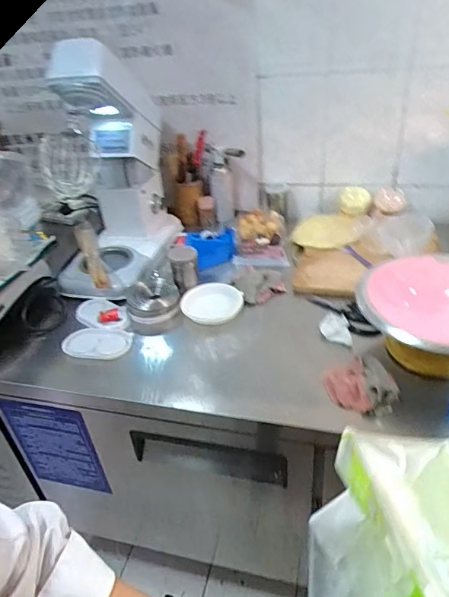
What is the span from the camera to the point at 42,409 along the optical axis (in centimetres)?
90.8

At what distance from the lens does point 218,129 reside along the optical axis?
124.2 centimetres

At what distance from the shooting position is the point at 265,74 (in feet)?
3.679

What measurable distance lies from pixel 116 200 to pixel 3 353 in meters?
0.483

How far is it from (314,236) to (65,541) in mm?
975

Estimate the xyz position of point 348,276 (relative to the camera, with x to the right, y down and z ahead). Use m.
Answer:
(0.287, -0.052, 1.034)

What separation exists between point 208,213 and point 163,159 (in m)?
0.203

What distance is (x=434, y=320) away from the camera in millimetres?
770

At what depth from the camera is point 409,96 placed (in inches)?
45.11

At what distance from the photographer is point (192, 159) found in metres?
1.279

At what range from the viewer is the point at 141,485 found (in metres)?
1.002

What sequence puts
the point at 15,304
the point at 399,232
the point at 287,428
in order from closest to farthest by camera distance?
the point at 287,428
the point at 15,304
the point at 399,232

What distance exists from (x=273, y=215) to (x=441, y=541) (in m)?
0.953

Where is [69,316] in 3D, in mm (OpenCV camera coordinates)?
(-358, 41, 1037)

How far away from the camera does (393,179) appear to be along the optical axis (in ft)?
4.182

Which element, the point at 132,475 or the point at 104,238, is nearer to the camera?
the point at 132,475

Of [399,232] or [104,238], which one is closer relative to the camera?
[399,232]

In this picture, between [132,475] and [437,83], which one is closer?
[132,475]

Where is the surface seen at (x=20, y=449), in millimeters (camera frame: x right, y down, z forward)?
(-458, 340, 1008)

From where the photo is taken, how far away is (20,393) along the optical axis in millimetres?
882

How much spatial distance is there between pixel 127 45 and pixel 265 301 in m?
0.723

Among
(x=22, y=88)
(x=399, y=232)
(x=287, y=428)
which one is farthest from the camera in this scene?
(x=22, y=88)

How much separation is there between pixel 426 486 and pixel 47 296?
917mm
